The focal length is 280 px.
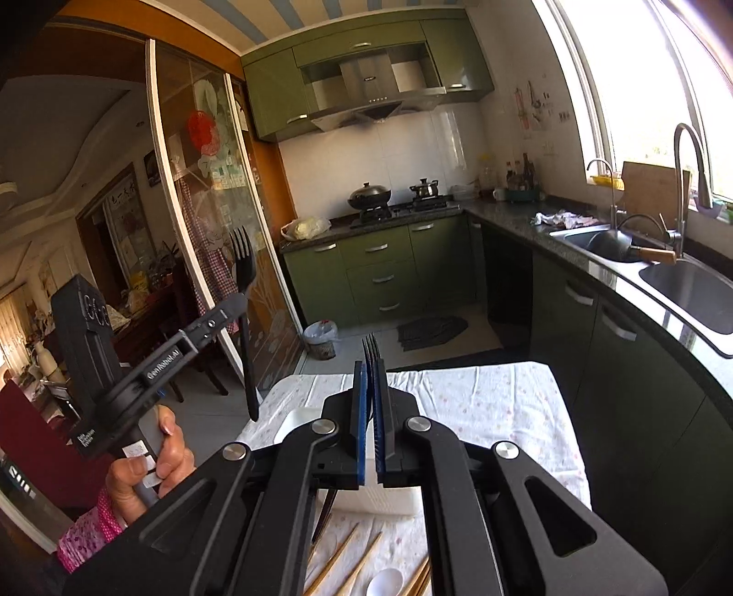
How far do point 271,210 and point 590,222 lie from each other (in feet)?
6.353

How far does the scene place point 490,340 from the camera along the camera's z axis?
5.433ft

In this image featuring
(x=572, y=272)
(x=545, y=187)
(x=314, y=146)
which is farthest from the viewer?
(x=314, y=146)

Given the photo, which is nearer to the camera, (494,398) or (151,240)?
(494,398)

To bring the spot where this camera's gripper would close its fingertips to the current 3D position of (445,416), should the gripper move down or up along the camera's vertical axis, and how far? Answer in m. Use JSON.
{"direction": "down", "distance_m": 0.151}

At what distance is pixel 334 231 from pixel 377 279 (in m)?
0.452

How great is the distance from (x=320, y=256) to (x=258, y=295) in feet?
1.740

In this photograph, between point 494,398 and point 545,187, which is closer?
point 494,398

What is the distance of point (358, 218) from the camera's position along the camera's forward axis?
2.090 metres

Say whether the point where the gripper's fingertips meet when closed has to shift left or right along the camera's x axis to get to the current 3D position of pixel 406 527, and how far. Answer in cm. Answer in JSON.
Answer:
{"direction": "right", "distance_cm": 5.2}

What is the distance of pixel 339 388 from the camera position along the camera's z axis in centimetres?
56.4

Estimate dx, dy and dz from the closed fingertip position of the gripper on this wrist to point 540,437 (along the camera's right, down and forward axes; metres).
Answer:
(0.261, 0.163, 0.196)

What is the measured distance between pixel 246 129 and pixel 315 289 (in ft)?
4.224

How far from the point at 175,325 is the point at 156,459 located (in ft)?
7.298

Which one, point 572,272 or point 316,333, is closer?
point 572,272

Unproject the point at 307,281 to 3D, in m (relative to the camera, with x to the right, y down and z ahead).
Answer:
(-0.399, -0.151, 1.970)

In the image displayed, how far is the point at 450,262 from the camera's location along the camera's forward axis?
6.088 feet

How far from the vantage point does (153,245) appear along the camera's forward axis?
2.555 meters

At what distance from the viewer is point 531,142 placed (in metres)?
1.380

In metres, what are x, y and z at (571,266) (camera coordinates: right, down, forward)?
(0.576, -0.101, 0.626)

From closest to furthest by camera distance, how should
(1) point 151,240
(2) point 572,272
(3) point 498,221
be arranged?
(2) point 572,272 < (3) point 498,221 < (1) point 151,240

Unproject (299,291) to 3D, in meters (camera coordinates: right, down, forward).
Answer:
(-0.469, -0.082, 2.011)

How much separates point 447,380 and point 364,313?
1575 mm

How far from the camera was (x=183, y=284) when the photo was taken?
1.484 meters

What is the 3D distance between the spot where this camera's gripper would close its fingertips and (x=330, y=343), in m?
1.839

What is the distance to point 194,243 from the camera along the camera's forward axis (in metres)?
1.052

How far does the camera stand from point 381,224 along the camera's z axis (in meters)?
1.771
